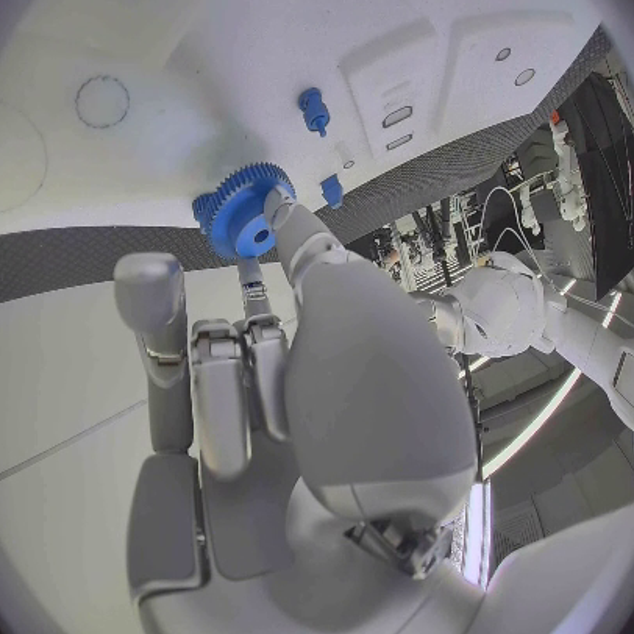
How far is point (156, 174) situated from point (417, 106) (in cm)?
17.7

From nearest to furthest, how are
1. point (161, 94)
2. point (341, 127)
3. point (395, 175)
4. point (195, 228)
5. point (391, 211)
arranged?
point (161, 94)
point (341, 127)
point (195, 228)
point (395, 175)
point (391, 211)

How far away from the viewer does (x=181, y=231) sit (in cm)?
17.9

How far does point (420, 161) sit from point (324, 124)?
0.666 feet

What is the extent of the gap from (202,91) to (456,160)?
13.66 inches

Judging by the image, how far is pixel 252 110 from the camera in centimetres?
8.4

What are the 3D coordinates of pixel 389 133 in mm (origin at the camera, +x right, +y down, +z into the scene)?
(59, -114, 136)

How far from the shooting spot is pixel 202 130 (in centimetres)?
8.1

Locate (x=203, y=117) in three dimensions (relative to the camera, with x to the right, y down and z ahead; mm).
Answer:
(-55, -77, 75)

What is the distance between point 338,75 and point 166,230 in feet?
0.576

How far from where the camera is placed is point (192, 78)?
54mm

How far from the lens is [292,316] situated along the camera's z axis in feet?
4.443

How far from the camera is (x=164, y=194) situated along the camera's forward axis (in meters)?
0.112

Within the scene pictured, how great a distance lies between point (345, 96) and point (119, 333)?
120.6 cm

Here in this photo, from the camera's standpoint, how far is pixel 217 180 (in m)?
0.127

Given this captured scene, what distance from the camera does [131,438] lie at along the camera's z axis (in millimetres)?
740

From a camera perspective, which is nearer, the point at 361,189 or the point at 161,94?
the point at 161,94

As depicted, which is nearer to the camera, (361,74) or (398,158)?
(361,74)

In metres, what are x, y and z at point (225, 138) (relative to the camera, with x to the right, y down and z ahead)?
(-0.051, -0.080, 0.095)

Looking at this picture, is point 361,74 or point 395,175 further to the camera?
point 395,175

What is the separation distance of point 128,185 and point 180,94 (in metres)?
0.062

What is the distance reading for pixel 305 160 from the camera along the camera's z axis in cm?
15.0

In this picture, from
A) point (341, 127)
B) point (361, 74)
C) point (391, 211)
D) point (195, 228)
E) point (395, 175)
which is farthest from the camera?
point (391, 211)
